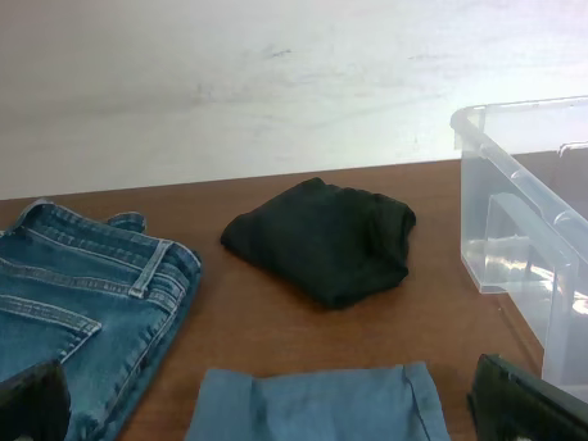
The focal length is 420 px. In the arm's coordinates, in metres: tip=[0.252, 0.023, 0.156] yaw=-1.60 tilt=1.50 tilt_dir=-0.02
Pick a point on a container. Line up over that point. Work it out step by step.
Container: pixel (573, 160)
Spot straight below the gripper: below the picture
Error right in the picture ~ 0.254 m
Error up in the picture ~ 0.280 m
Picture right, in the arm's axes = (cos(yaw), sin(yaw)) = (cos(-1.60), sin(-1.60)) = (-0.029, -1.000)
Picture up, in the arm's axes = (-sin(yaw), cos(yaw)) = (1.000, -0.029)
Move = error right * picture right + error up * picture up = 0.254 * (-0.029, -1.000) + 0.280 * (1.000, -0.029) = (0.273, -0.262) m
Goal = tip + move = (0.252, 0.023) + (0.273, -0.262) = (0.525, -0.239) m
Distance to move = sqrt(0.273**2 + (-0.262)**2) = 0.378 m
Lined up before the move (within 0.02 m)? 0.378 >= 0.02, so no
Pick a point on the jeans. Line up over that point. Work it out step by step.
Jeans: pixel (71, 292)
Spot straight below the gripper: below the picture
Error right in the picture ~ -0.184 m
Error up in the picture ~ 0.210 m
Picture right, in the arm's axes = (cos(yaw), sin(yaw)) = (cos(-1.60), sin(-1.60)) = (-0.029, -1.000)
Picture up, in the arm's axes = (-sin(yaw), cos(yaw)) = (1.000, -0.029)
Move = error right * picture right + error up * picture up = -0.184 * (-0.029, -1.000) + 0.210 * (1.000, -0.029) = (0.215, 0.178) m
Goal = tip + move = (0.252, 0.023) + (0.215, 0.178) = (0.467, 0.201) m
Distance to move = sqrt(0.215**2 + 0.178**2) = 0.279 m
Lined up before the move (within 0.02 m)? 0.279 >= 0.02, so no
